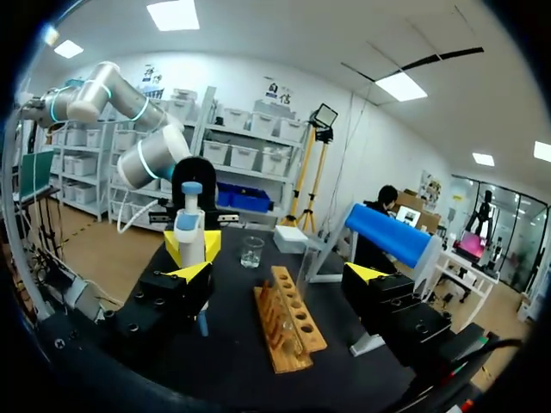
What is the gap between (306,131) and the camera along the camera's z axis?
6.363 feet

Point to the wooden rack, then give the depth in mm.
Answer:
(291, 335), 284 mm

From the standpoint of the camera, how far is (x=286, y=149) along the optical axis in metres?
1.839

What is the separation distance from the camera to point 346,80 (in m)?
2.165

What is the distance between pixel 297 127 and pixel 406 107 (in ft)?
7.032

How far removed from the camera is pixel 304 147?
6.512 feet

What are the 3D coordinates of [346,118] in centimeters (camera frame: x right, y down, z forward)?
(108.0, -133.5, 256.3)

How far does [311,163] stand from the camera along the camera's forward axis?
2.582 m

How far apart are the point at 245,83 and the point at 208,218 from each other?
2550mm

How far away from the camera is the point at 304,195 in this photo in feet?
8.758

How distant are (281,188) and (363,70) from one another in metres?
2.059

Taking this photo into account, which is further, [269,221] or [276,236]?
[269,221]

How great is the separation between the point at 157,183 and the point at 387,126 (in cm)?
384.0

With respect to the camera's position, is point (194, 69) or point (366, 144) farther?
point (366, 144)

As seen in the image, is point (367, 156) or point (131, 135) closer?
point (131, 135)

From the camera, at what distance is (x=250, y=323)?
31.7 centimetres

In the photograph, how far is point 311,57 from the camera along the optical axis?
5.923ft

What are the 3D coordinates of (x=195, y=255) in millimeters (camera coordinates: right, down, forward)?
(-71, 47, 140)
